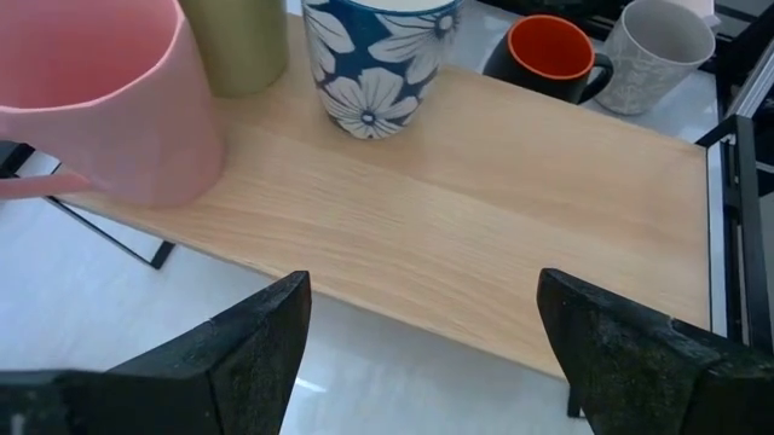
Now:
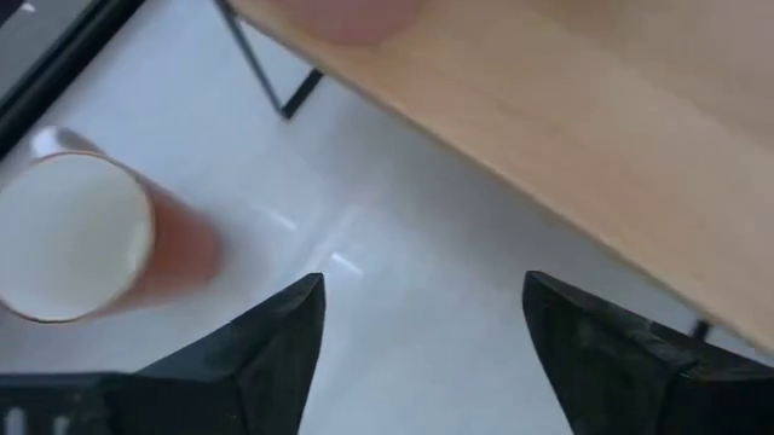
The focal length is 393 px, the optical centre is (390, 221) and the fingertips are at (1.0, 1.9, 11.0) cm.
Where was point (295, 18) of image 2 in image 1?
[113, 197]
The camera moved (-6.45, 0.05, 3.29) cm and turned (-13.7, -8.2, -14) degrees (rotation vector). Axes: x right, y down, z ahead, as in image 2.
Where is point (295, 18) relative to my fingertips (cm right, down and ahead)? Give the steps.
Same point in image 1: (113, 197)
Lens distortion: small
Corrected for the turn = (113, 197) rotated by (13.7, 8.2, 14) degrees = (200, 47)
Shift in x = 200 - 295 = -95 px
Pixels from centre = 200 - 390 = -190 px
Depth = (focal length * move right - pixels from centre * move ahead) / shift = (393 * (-6.45) - (-190) * 3.29) / (-95) = (-2534.85 - (-625.1)) / (-95) = -1909.75 / (-95) = 20.1 cm
Right of the camera = (x - centre x) * depth / focal length = (295 - 390) * 20.1 / 393 = -4.9 cm
Down from the camera = (y - centre y) * depth / focal length = (18 - 221) * 20.1 / 393 = -10.4 cm
From the fingertips = (right, down, depth) - fingertips = (-4.9, -10.4, 20.1) - (1.0, 1.9, 11.0) = (-5.9, -12.3, 9.1) cm
Between the fingers? no
